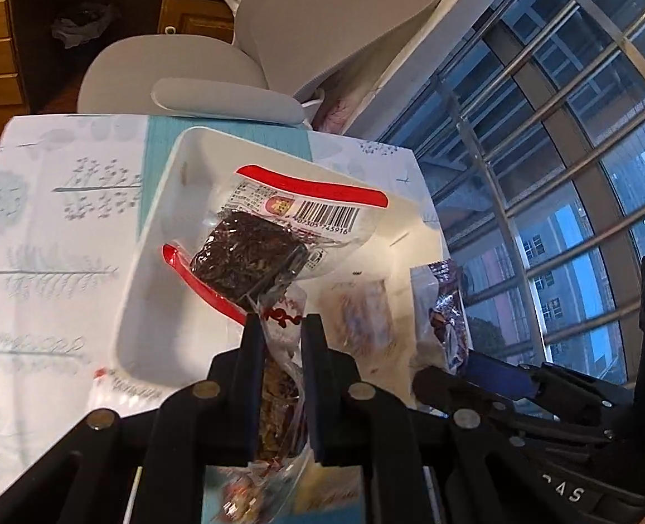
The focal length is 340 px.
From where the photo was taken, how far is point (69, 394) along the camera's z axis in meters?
0.23

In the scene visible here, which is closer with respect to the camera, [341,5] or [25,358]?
[25,358]

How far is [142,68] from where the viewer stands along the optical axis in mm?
614

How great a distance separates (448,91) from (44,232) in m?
0.76

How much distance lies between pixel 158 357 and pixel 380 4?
0.58 m

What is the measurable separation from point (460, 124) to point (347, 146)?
0.30 m

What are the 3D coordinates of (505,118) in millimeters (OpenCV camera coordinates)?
(359, -262, 547)

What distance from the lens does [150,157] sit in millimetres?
352

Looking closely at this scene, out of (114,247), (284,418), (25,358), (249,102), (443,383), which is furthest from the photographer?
(249,102)

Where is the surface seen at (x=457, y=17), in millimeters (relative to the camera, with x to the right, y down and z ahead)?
(223, -365, 396)

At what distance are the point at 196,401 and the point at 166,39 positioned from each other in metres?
0.92

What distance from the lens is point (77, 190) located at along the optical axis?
0.976 feet

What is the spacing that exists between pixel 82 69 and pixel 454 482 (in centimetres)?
157.4

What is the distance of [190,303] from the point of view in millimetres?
319

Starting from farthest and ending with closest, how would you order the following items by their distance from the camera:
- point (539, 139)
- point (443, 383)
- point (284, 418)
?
point (539, 139) → point (443, 383) → point (284, 418)

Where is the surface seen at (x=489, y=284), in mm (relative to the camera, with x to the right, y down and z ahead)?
(322, 47, 602)

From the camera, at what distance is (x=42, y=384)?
0.729 feet

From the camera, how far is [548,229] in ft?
1.62

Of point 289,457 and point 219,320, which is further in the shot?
point 219,320

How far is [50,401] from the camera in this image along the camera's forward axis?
0.22m

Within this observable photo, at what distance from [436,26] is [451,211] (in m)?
0.38

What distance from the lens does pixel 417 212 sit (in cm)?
41.3

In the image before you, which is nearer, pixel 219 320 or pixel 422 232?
pixel 219 320
